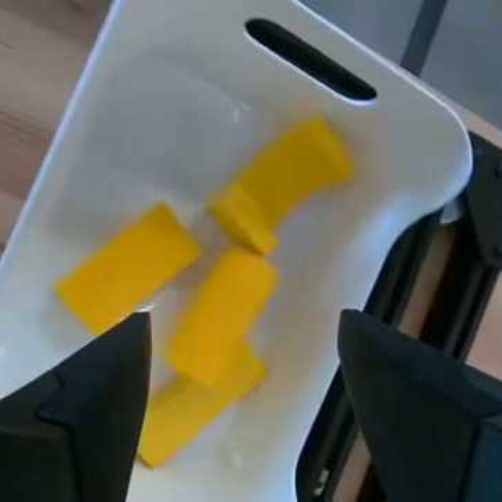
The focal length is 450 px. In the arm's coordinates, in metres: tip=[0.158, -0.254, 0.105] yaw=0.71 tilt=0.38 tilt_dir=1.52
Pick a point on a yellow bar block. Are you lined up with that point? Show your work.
Yellow bar block: at (152, 248)
Where the gripper would land: (169, 273)
Offset right in the picture: about -0.008 m
Offset up in the picture: about 0.011 m
Picture right, in the arm's axes = (cos(yaw), sin(yaw)) = (cos(0.71), sin(0.71)) = (0.758, 0.652)
Picture up, in the arm's axes = (-sin(yaw), cos(yaw)) = (-0.652, 0.758)
Move = offset right * picture right + offset up * picture up = -0.008 * (0.758, 0.652) + 0.011 * (-0.652, 0.758) = (-0.013, 0.003) m
Target = tip + move = (0.158, -0.254) + (-0.013, 0.003) = (0.145, -0.251) m
Length of the move = sqrt((-0.013)^2 + 0.003^2) = 0.013 m
Lined up (within 0.02 m)? 0.013 < 0.02, so yes
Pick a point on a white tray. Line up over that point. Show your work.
White tray: at (187, 95)
Where the gripper would land: (169, 273)
Offset right in the picture: about 0.010 m
Offset up in the picture: about 0.082 m
Picture right, in the arm's axes = (cos(yaw), sin(yaw)) = (cos(0.71), sin(0.71)) = (0.758, 0.652)
Picture up, in the arm's axes = (-sin(yaw), cos(yaw)) = (-0.652, 0.758)
Move = offset right * picture right + offset up * picture up = 0.010 * (0.758, 0.652) + 0.082 * (-0.652, 0.758) = (-0.046, 0.069) m
Target = tip + move = (0.158, -0.254) + (-0.046, 0.069) = (0.112, -0.185) m
Length of the move = sqrt((-0.046)^2 + 0.069^2) = 0.083 m
Already lined up (within 0.02 m)? 0.083 >= 0.02, so no
